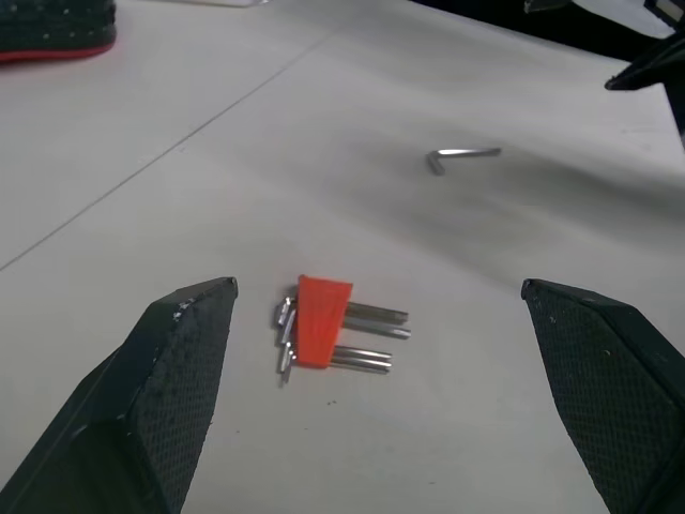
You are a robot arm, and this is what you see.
Prompt: Report the point-to-point distance between point (180, 398) and the hex key holder at pixel (321, 319). [millimetres]
Response: 142mm

Prompt: farther from camera: the hex key holder at pixel (321, 319) than point (219, 367)? Reply YES or NO.
Response: YES

Prompt: how far point (35, 265) from point (67, 232)
[millimetres]
Response: 25mm

Prompt: Can you see whether point (110, 393) or point (46, 16) is farther from the camera?
Response: point (46, 16)

Prompt: how far away is point (398, 167) from the camera in this shot
[millimetres]
Response: 312mm

Prompt: Can you estimate how far point (398, 167) is from point (219, 367), in millimetres?
Response: 249mm

